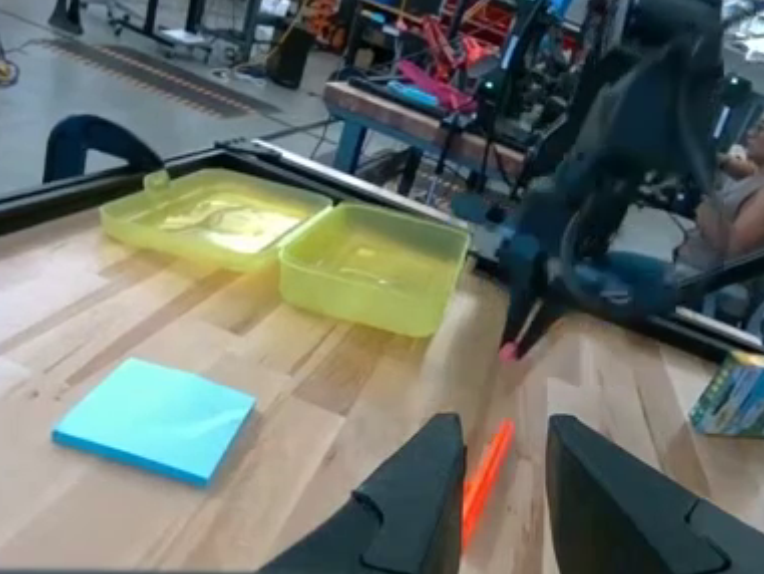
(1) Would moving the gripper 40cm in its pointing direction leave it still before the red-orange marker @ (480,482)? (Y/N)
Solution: N
